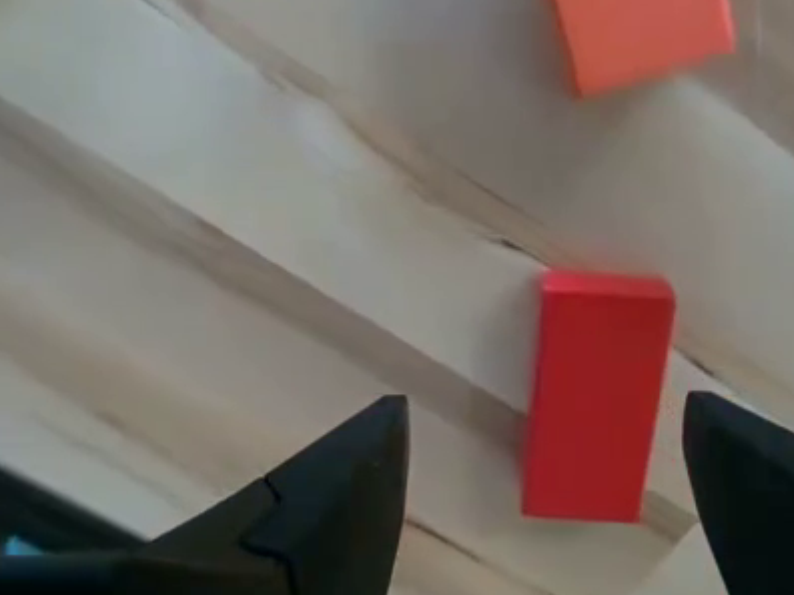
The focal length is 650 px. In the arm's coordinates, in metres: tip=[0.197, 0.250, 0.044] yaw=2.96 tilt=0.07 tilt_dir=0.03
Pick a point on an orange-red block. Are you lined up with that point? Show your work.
Orange-red block: pixel (606, 309)
Spot straight below the gripper: (552, 325)
Error right in the picture ~ 0.011 m
Error up in the picture ~ 0.004 m
Picture right, in the arm's axes = (cos(yaw), sin(yaw)) = (cos(2.96), sin(2.96)) = (-0.984, 0.181)
Picture up, in the arm's axes = (-sin(yaw), cos(yaw)) = (-0.181, -0.984)
Move = error right * picture right + error up * picture up = 0.011 * (-0.984, 0.181) + 0.004 * (-0.181, -0.984) = (-0.012, -0.002) m
New position = tip + move = (0.197, 0.250) + (-0.012, -0.002) = (0.185, 0.248) m
Length of the move = sqrt((-0.012)**2 + (-0.002)**2) = 0.012 m
Lined up (within 0.02 m)? 0.012 < 0.02, so yes
